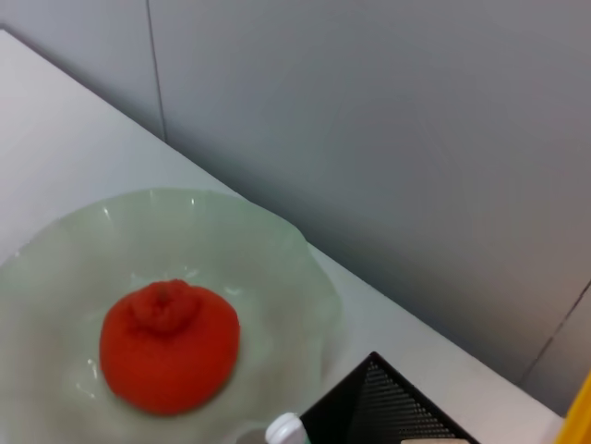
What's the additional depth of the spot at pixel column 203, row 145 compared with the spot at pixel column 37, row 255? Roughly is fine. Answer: By about 0.16 m.
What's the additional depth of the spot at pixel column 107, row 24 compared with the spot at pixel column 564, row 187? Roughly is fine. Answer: By about 0.21 m.
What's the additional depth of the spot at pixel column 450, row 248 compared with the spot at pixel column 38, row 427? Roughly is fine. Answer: By about 0.08 m.
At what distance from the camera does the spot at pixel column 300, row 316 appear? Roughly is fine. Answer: It's about 0.38 m away.
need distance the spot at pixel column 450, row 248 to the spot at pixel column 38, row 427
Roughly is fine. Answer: Approximately 0.29 m.
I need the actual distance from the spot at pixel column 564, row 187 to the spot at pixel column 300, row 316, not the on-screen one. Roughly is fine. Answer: They're about 0.18 m apart.
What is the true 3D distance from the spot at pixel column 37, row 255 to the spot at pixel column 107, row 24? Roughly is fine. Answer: The distance is about 0.26 m.
